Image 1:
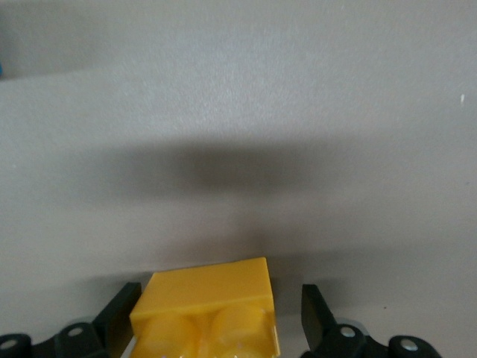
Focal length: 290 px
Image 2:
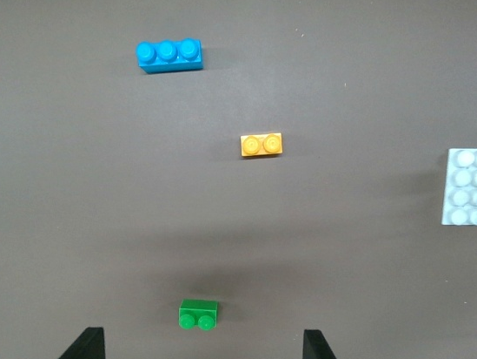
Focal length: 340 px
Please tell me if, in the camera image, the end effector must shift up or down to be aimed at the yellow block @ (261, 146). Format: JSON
{"estimate": "up"}
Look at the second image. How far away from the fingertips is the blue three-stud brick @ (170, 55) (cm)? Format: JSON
{"estimate_cm": 43.9}
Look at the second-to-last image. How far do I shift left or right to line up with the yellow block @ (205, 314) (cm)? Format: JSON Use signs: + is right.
{"right_cm": -0.5}
